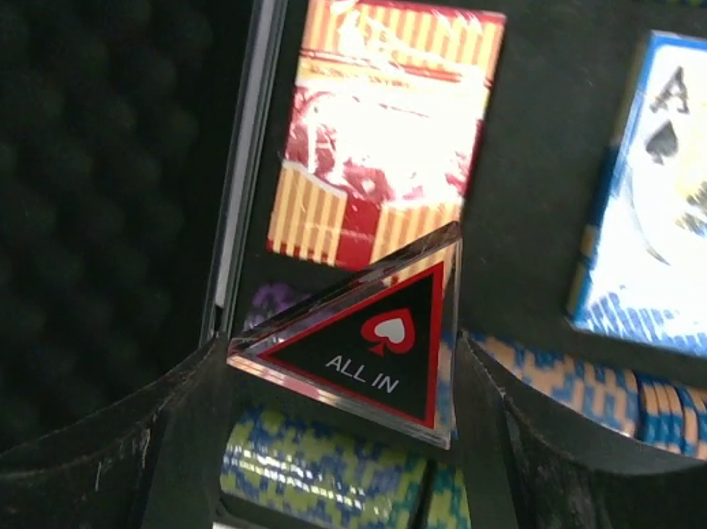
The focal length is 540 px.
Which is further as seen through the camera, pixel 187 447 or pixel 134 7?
pixel 134 7

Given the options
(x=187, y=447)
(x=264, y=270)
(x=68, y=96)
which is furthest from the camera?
(x=264, y=270)

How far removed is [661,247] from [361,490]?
0.130 metres

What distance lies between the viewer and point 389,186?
18.3 cm

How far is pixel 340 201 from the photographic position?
0.187 m

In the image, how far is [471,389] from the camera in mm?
106

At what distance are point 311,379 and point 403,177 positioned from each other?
7.6 cm

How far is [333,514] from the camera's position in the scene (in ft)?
0.641

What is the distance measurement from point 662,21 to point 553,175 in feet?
0.184

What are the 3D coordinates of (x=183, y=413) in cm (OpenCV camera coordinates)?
(-3.0, 2.6, 9.4)

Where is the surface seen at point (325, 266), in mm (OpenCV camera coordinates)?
(-10, 1, 200)

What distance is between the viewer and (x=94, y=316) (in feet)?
0.614

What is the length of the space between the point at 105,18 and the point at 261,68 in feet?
0.175

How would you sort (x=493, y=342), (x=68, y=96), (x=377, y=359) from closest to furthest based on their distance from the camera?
(x=377, y=359)
(x=68, y=96)
(x=493, y=342)

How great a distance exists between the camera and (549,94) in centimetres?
17.5

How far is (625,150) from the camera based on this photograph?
0.159 meters

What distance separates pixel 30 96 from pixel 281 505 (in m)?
0.160

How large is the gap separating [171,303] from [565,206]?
0.149m

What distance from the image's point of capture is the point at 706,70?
15.1cm

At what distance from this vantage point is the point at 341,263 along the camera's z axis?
0.621ft

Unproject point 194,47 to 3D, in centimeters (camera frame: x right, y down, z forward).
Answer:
(-5.6, -7.7, 19.1)

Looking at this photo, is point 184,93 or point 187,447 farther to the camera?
point 184,93

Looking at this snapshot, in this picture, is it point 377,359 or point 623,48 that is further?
point 623,48
